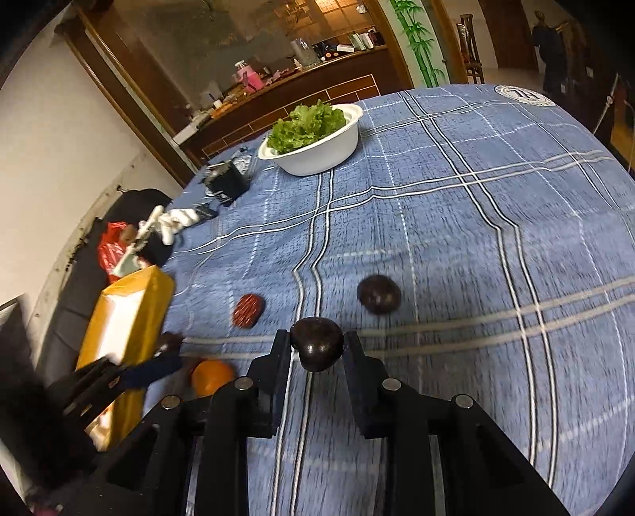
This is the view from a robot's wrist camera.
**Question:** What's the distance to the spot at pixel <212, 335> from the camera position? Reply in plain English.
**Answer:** About 20.7cm from the camera.

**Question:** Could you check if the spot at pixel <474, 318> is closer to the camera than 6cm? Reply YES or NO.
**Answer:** NO.

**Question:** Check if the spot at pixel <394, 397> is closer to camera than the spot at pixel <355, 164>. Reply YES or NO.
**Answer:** YES.

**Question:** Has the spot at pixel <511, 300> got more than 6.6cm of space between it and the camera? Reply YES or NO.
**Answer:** YES.

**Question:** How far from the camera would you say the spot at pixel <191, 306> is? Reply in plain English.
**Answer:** 23.7cm from the camera.

